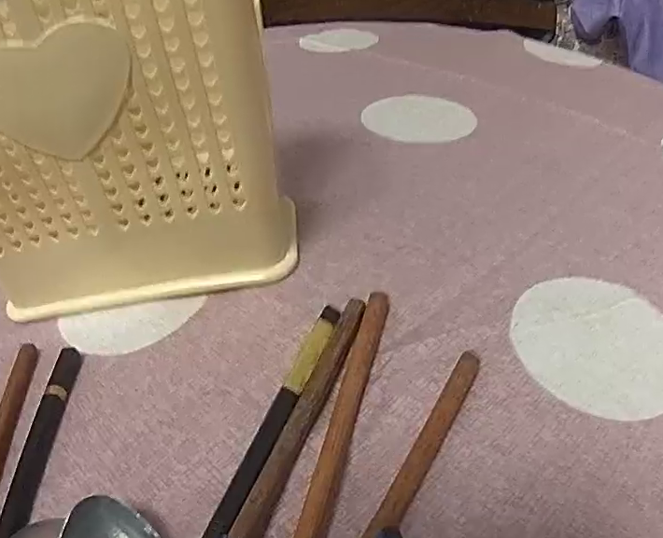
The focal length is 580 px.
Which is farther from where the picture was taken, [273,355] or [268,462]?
[273,355]

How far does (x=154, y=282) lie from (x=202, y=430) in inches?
2.97

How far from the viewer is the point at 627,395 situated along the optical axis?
170mm

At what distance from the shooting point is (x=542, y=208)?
256mm

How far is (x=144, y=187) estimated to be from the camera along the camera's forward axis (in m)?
0.197

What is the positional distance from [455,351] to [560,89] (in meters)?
0.269

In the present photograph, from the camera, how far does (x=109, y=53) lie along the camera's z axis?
0.161 meters

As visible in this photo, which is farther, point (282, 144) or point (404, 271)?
point (282, 144)

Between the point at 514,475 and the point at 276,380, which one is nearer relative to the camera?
the point at 514,475

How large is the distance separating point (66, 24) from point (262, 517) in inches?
6.24

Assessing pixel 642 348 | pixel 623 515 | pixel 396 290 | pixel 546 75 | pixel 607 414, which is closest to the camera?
pixel 623 515

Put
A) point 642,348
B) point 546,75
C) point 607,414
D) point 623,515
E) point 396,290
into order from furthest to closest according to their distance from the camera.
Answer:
1. point 546,75
2. point 396,290
3. point 642,348
4. point 607,414
5. point 623,515

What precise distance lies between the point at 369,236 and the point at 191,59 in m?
0.111

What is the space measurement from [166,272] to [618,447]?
0.578 feet

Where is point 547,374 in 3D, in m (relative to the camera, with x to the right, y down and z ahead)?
(0.072, 0.032, 0.180)

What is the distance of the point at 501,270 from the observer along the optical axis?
0.730 ft

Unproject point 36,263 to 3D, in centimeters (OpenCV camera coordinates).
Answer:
(-11.9, -0.7, 21.3)

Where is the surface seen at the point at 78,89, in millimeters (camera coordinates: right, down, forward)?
(-79, -61, 167)

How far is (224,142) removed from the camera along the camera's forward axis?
18.9 cm

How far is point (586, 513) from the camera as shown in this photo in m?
0.140

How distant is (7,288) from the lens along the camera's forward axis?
22.0 centimetres

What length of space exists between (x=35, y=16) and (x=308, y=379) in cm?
14.6

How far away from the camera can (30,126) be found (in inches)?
6.78
